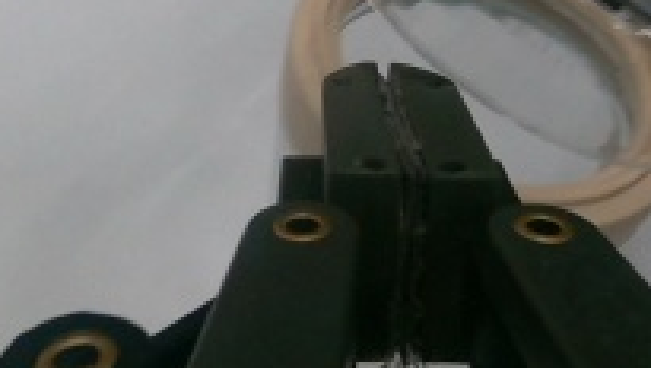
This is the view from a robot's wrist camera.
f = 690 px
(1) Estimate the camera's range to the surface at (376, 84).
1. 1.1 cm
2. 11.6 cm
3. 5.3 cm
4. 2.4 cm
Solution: 2
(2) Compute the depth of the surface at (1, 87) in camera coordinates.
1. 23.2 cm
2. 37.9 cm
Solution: 1
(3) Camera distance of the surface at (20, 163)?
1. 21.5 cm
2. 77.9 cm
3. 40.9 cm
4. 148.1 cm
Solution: 1
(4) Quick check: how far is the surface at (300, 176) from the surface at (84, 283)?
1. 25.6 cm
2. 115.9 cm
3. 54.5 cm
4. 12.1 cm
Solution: 4
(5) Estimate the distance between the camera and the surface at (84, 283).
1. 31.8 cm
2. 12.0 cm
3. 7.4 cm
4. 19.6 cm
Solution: 4
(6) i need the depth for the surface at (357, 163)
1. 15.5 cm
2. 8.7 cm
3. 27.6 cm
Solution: 2
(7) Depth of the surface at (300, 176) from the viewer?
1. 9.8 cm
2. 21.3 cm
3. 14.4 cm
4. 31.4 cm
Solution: 1
